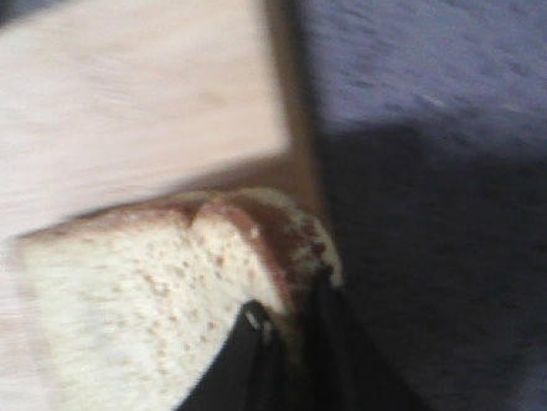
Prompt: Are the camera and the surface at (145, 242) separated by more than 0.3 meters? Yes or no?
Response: No.

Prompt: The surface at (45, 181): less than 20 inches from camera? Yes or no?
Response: Yes.

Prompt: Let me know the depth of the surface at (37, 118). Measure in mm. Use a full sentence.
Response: From the lens, the surface at (37, 118) is about 225 millimeters away.

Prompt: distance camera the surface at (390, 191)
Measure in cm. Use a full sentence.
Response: The z-distance from the camera to the surface at (390, 191) is 17.5 centimeters.

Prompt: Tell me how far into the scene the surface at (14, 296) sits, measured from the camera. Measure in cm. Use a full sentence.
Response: The distance from the camera to the surface at (14, 296) is 24.0 centimeters.

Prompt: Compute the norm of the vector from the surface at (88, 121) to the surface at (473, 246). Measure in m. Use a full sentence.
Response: The surface at (88, 121) and the surface at (473, 246) are 0.133 meters apart.

